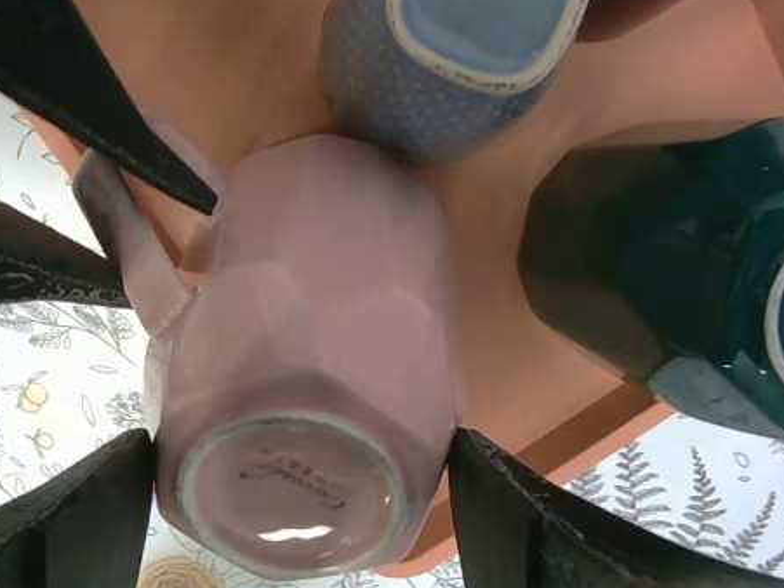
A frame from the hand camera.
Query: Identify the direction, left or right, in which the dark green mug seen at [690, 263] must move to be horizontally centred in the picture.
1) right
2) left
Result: 2
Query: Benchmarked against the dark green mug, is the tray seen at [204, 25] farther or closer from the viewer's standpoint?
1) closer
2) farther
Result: 2
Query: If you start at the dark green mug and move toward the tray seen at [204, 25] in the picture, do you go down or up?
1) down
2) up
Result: 2
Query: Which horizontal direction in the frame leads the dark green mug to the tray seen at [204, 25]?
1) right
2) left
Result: 2
